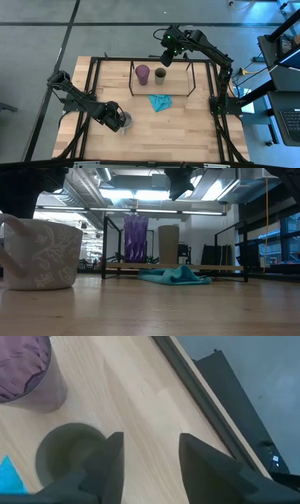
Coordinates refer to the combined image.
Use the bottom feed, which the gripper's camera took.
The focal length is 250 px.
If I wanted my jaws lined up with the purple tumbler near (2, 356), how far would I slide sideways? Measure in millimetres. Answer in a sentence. The lateral offset of the purple tumbler near (2, 356) from the gripper fingertips is 146 millimetres left.
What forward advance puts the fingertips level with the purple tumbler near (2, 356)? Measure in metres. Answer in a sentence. To be level with the purple tumbler near (2, 356), the gripper must still advance 0.183 metres.
